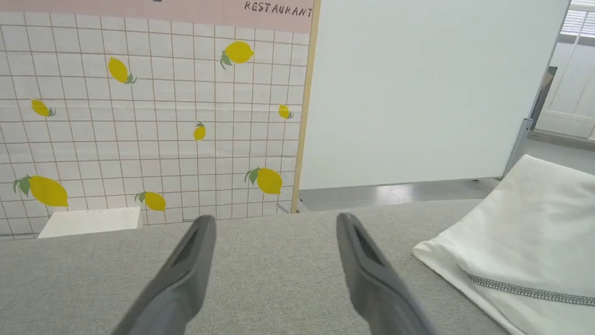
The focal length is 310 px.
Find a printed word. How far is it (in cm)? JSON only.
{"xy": [259, 6], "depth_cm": 73.6}
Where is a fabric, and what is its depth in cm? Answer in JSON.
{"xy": [557, 263], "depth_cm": 28.2}
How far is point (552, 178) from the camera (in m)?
0.320
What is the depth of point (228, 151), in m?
0.876
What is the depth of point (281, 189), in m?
0.980
